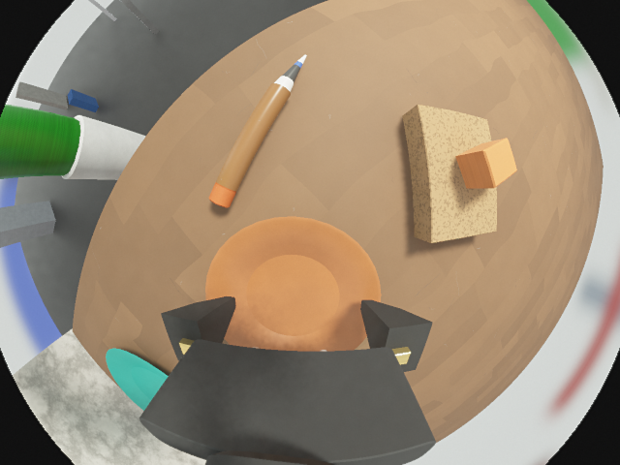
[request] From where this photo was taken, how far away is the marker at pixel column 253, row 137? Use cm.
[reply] 13.6 centimetres
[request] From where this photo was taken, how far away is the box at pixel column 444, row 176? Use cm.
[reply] 13.4 centimetres
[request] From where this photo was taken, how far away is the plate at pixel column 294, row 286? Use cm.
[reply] 17.1 centimetres
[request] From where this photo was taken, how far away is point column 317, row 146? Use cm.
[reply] 15.6 centimetres
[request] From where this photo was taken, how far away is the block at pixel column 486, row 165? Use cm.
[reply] 10.1 centimetres
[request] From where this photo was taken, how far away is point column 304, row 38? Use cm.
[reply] 13.6 centimetres
